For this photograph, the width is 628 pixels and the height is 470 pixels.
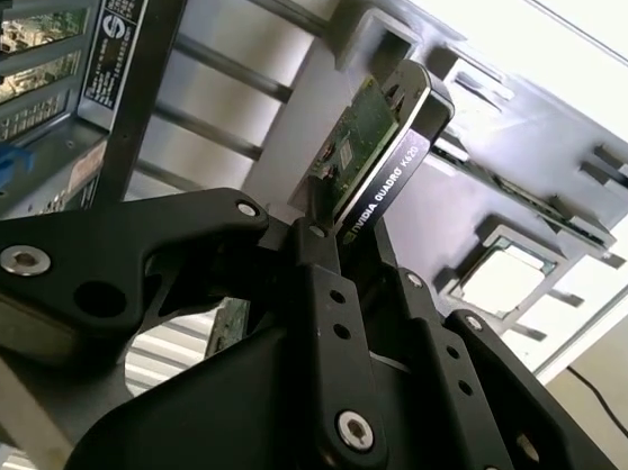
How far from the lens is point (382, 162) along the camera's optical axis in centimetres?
12.3

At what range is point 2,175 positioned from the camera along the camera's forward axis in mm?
127

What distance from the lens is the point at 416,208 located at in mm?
273

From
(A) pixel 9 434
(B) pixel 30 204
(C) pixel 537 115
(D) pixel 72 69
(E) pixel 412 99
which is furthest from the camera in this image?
(C) pixel 537 115

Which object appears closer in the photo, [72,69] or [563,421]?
[563,421]

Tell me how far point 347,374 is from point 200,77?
0.692ft

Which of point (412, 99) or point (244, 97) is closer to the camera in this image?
point (412, 99)

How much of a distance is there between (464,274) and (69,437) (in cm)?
27.1

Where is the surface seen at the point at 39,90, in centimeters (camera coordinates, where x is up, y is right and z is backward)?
(6.1, -11.6, -18.7)

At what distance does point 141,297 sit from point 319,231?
5.5 centimetres

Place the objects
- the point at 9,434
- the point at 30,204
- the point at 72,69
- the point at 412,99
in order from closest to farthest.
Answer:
the point at 9,434, the point at 412,99, the point at 30,204, the point at 72,69

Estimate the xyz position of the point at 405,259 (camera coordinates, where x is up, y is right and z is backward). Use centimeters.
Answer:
(-1.6, 6.0, -29.2)

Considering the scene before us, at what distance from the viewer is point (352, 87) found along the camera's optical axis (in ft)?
0.778

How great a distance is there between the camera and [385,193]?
0.420ft

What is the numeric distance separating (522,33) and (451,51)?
0.138 ft

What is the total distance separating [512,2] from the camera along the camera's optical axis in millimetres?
218

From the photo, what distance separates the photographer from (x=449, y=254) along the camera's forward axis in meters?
0.290

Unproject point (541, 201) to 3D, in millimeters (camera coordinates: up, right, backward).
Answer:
(20, 135, -260)

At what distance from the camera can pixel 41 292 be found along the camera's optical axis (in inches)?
2.47

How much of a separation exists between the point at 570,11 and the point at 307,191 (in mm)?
181

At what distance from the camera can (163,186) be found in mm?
276

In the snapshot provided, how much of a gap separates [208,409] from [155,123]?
224 mm

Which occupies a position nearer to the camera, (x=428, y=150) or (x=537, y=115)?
(x=428, y=150)
